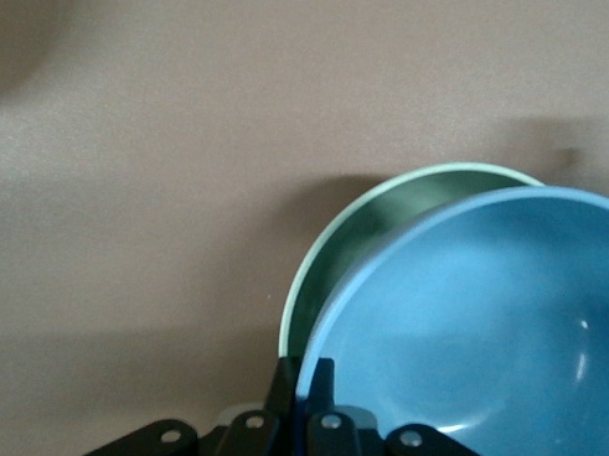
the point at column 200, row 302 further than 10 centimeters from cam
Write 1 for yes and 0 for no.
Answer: 1
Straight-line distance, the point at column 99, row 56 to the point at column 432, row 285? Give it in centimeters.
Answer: 16.2
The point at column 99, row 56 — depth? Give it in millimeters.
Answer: 202
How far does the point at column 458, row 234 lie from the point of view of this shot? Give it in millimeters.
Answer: 162
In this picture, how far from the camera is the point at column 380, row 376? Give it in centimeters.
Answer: 17.8
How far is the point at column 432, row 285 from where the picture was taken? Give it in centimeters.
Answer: 17.2
